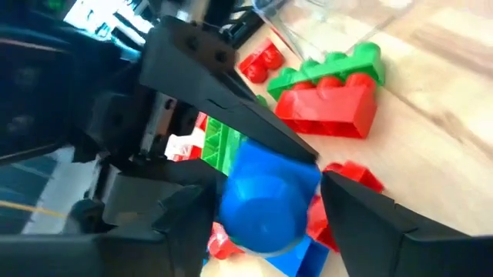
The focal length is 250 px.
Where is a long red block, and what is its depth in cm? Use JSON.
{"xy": [331, 110], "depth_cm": 22.7}
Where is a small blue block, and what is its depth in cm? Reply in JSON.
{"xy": [273, 181], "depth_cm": 7.9}
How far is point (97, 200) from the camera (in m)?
0.128
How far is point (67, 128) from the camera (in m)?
0.110
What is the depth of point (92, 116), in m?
0.109
